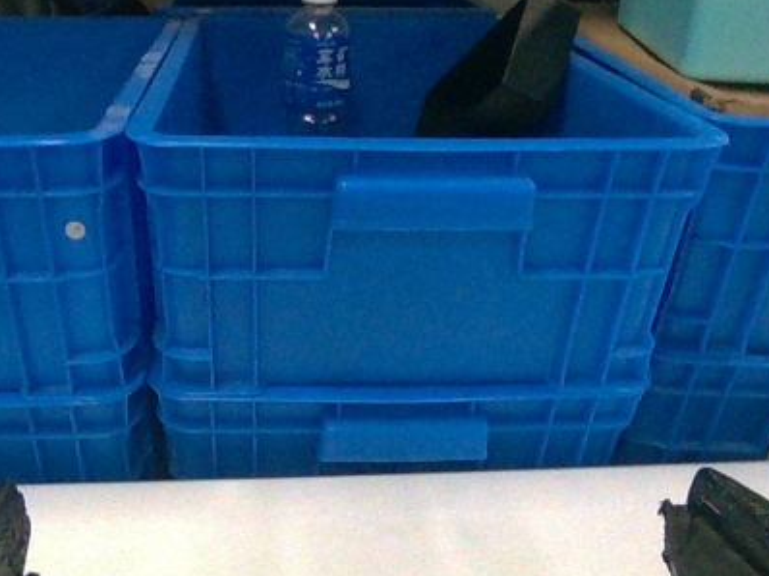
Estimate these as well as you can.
does the blue crate located at (371, 258) fall within 18 cm of gripper tips
No
